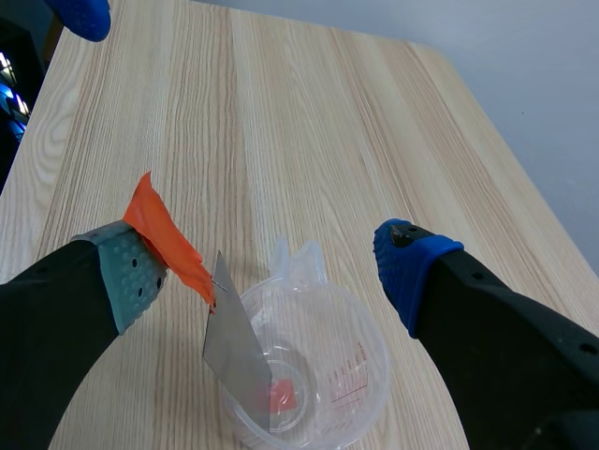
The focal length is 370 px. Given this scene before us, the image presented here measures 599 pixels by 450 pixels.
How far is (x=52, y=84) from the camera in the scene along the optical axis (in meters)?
0.37

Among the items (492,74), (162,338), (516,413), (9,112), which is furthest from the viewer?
(9,112)

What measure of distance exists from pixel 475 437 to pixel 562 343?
1.42 inches

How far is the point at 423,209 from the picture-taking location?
41.1cm

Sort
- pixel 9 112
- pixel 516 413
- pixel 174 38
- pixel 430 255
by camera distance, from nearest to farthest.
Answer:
1. pixel 516 413
2. pixel 430 255
3. pixel 174 38
4. pixel 9 112

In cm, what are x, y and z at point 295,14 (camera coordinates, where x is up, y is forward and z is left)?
(40.8, 71.3, 2.0)

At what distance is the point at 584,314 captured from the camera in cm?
38.4

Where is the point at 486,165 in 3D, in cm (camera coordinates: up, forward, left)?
(7.8, 49.3, -24.5)

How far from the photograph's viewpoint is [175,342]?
0.26 metres

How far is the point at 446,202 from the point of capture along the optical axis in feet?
1.40

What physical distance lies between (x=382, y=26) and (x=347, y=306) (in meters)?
0.62

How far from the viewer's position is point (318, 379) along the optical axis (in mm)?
272

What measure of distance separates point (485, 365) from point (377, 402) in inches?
5.22

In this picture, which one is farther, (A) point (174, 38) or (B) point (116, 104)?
(A) point (174, 38)

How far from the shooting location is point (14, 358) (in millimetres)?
69

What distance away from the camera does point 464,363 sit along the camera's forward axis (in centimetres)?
8.8

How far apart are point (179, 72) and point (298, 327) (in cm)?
33.4

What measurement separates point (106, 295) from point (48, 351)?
21 millimetres

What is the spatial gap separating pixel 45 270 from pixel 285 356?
0.716ft

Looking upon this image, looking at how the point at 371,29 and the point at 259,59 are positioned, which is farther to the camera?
the point at 371,29

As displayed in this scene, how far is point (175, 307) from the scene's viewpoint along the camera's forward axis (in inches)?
10.93

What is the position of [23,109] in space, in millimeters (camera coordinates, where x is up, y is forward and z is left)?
(291, 924, 721)

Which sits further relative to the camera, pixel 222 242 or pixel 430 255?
pixel 222 242
